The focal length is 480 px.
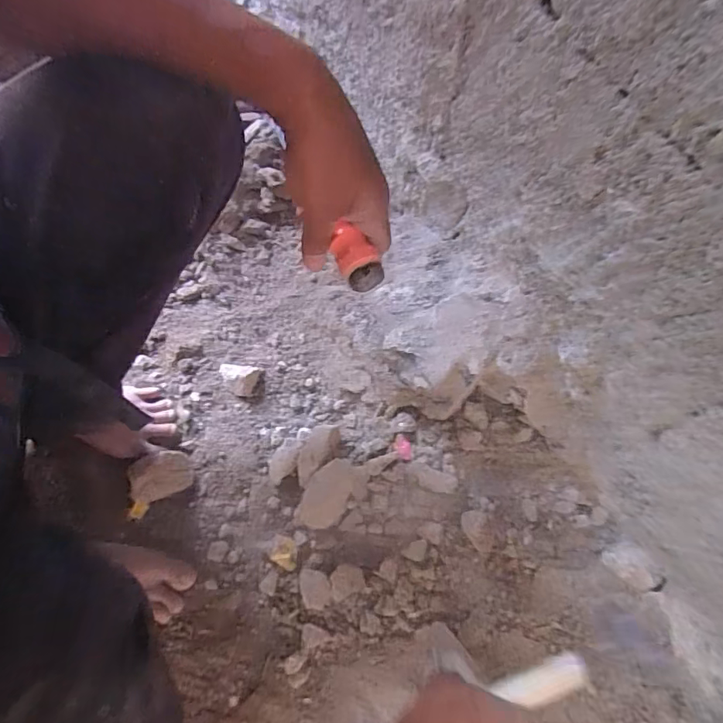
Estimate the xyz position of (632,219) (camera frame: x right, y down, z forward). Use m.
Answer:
(0.191, -0.100, 0.340)

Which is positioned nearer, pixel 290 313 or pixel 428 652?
pixel 428 652

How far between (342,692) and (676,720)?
35.0 cm

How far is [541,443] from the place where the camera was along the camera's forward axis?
1.898ft

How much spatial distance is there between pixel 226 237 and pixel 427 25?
0.41 m

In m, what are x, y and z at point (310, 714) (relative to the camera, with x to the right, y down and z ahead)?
(-0.057, 0.389, 0.532)

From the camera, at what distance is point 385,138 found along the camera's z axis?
61.5 centimetres

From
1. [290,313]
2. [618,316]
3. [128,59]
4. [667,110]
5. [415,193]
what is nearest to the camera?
[667,110]

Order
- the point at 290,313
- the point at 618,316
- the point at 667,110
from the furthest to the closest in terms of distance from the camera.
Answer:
the point at 290,313 > the point at 618,316 > the point at 667,110

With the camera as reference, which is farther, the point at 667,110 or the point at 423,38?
the point at 423,38

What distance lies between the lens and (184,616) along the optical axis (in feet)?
1.88

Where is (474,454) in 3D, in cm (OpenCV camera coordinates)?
(13.9, 11.4, 59.4)

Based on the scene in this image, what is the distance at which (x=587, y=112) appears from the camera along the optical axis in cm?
33.7

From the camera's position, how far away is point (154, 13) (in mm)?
294

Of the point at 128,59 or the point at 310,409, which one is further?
the point at 310,409

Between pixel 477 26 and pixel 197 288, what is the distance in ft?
1.65

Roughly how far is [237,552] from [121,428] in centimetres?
21.3

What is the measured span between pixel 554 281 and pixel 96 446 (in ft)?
1.86

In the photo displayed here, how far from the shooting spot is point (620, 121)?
1.031 ft

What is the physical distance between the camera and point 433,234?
24.93 inches

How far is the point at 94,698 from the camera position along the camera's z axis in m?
0.21

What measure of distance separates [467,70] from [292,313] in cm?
38.6

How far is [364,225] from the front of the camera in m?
0.37
